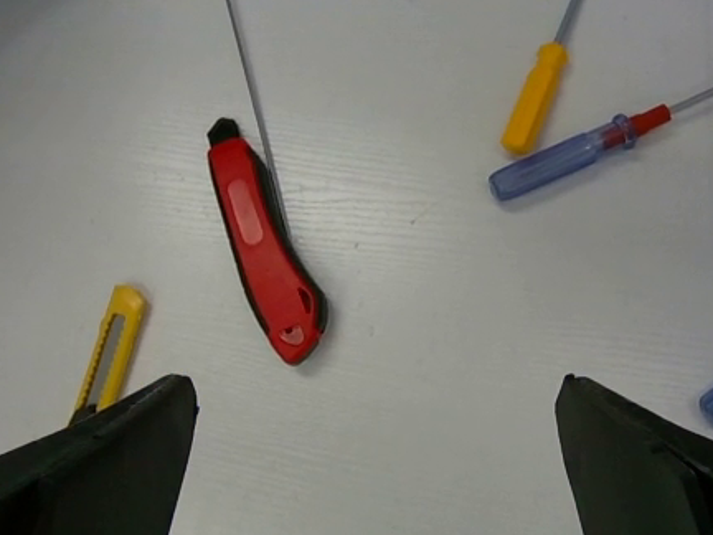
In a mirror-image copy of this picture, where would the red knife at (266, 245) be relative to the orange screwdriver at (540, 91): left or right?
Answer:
right
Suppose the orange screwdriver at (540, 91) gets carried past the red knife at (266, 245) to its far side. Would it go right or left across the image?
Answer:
left
